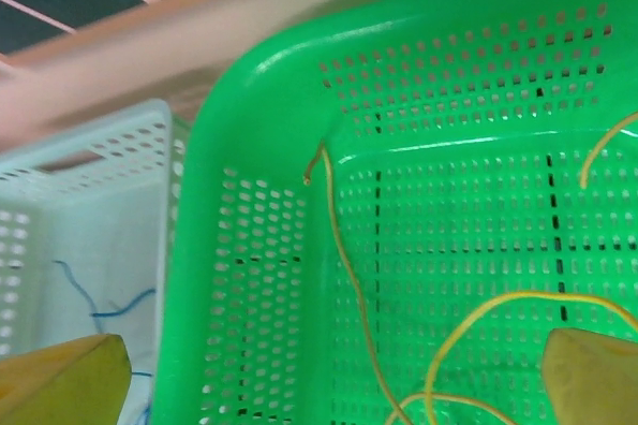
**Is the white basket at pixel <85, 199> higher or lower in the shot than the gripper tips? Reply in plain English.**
In the shot, the white basket at pixel <85, 199> appears higher than the gripper tips.

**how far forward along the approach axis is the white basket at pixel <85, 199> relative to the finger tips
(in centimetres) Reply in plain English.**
The forward offset of the white basket at pixel <85, 199> from the gripper's fingertips along the gripper's pointing direction is 28.3 cm.

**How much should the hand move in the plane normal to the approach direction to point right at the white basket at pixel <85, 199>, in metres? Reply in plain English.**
The alignment correction needed for the white basket at pixel <85, 199> in the end effector's frame is 0.227 m left and 0.105 m down.

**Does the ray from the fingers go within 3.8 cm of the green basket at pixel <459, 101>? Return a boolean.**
False

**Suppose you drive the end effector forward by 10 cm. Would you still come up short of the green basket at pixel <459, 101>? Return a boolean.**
True

